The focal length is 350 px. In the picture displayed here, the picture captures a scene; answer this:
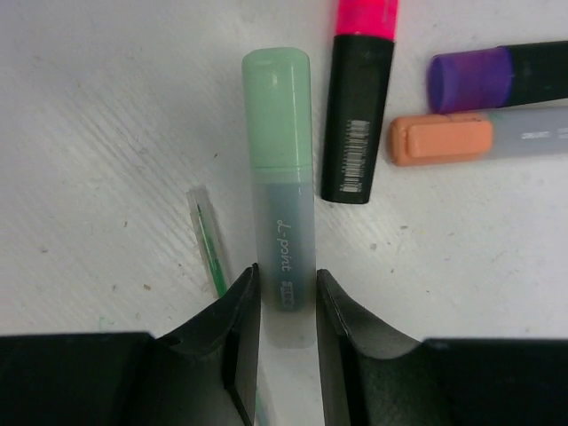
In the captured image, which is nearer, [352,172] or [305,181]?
[305,181]

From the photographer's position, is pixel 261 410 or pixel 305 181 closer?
pixel 305 181

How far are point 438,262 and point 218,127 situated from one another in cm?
13.3

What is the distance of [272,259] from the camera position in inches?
5.27

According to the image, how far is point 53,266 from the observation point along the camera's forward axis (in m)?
0.165

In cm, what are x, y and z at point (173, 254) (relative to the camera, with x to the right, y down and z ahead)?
(-5.8, 1.7, 17.1)

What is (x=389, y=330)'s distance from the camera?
8.4cm

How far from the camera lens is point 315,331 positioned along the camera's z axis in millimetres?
149

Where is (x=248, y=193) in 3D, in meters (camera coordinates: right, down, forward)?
(-0.020, -0.012, 0.169)

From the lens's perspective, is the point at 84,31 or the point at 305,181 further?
the point at 84,31

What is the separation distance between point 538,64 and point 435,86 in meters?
0.047

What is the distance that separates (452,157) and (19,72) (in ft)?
0.638

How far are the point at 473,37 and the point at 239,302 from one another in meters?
0.165

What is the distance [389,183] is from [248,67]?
3.62 inches

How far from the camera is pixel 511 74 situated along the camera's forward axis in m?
0.156

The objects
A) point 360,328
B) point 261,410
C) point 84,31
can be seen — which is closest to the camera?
point 360,328

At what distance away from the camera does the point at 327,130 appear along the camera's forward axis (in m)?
0.158

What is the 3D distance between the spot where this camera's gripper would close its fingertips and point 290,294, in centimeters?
1.7

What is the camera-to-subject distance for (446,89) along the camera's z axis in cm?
15.5

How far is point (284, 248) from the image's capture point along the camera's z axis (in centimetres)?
13.1

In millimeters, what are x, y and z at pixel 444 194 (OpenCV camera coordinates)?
(79, -12, 180)

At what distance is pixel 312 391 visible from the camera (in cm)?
19.5

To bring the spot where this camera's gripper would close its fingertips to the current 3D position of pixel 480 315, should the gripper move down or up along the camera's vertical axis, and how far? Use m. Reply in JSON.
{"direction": "down", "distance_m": 0.037}

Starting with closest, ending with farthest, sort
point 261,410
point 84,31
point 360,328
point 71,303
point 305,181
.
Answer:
1. point 360,328
2. point 305,181
3. point 84,31
4. point 71,303
5. point 261,410

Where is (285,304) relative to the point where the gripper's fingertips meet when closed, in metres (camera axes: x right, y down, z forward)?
(-0.001, 0.016, -0.011)

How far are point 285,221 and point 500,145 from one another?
0.371ft

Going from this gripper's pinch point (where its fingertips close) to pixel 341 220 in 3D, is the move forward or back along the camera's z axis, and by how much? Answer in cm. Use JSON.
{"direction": "forward", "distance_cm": 2.7}
